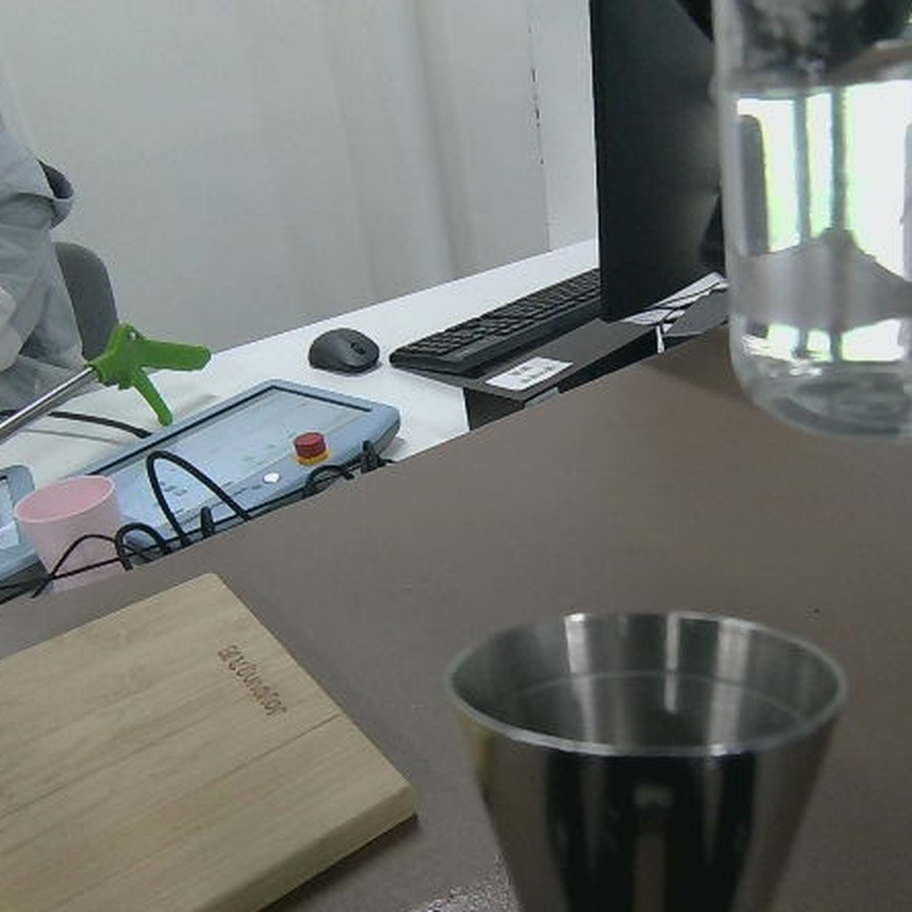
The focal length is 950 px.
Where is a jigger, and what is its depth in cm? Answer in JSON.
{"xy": [720, 722], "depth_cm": 19.9}
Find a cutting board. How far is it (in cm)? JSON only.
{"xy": [156, 773], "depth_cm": 42.8}
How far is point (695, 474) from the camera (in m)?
0.669
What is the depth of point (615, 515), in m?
0.629
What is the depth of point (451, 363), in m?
1.145
